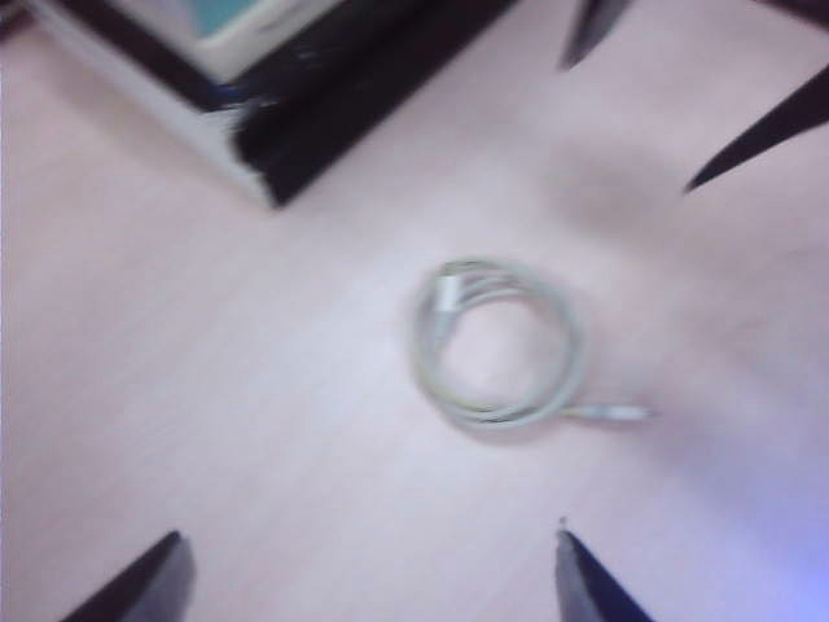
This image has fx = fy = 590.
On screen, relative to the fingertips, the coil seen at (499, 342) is higher.
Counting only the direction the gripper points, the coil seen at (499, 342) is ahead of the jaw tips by 0.16 m.
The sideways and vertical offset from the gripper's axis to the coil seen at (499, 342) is 0.04 m to the right and 0.06 m down.
